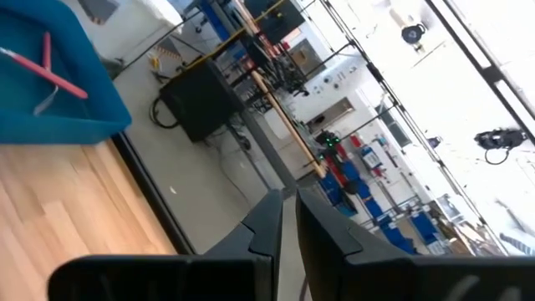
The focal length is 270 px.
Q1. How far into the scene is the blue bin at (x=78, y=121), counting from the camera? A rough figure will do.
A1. about 346 mm

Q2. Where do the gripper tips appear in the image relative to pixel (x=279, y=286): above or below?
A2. above

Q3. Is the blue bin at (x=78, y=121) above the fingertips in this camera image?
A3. yes

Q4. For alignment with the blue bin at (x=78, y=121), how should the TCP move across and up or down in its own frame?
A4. 252 mm to the left, then 29 mm down

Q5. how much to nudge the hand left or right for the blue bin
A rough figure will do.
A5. 252 mm to the left

